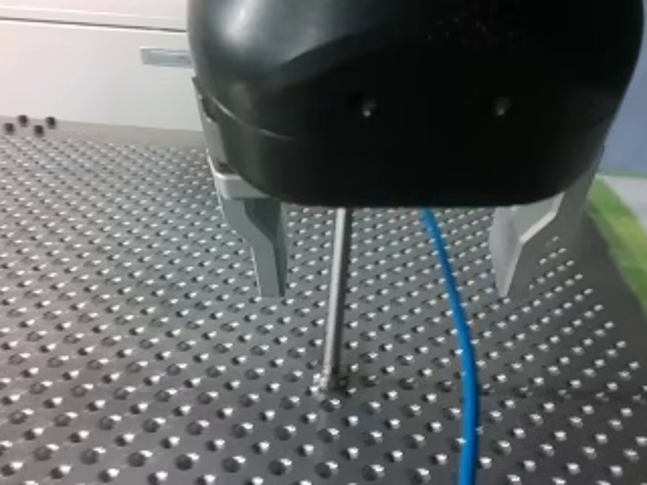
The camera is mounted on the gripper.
[request] Is pixel (589, 340) less than 20 cm away from where the picture was taken? Write 1 for yes and 0 for no.
[reply] 0
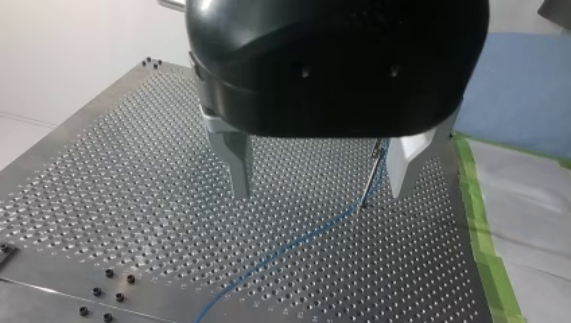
[request] Is pixel (228, 213) less than 30 cm away from where the picture was taken? Write 1 for yes and 0 for no.
[reply] 0
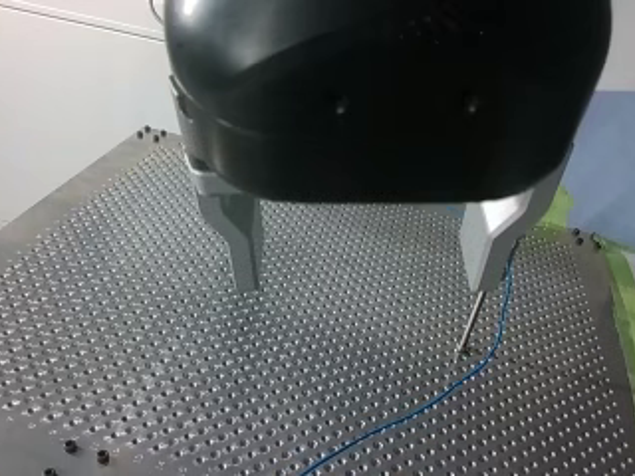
[request] Is pixel (391, 417) less than 27 cm away from where the picture was taken? Write 1 for yes and 0 for no.
[reply] 0
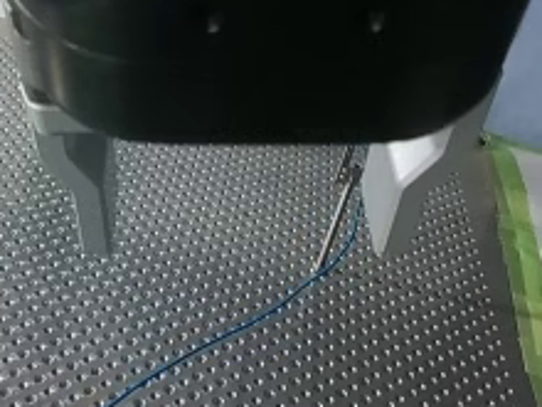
[request] Is pixel (424, 341) less than 130 cm away from where the picture was taken? Write 1 for yes and 0 for no.
[reply] 1
